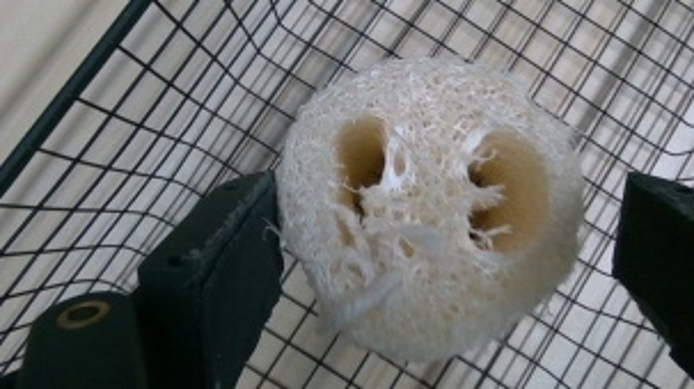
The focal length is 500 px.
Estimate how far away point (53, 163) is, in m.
0.17
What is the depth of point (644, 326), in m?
0.18
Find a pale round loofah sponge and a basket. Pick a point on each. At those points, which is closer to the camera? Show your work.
Pale round loofah sponge: pixel (431, 179), depth ~ 9.6 cm
Basket: pixel (679, 14), depth ~ 19.1 cm
Comparison: 9.6 < 19.1
Answer: pale round loofah sponge
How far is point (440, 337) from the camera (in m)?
0.09
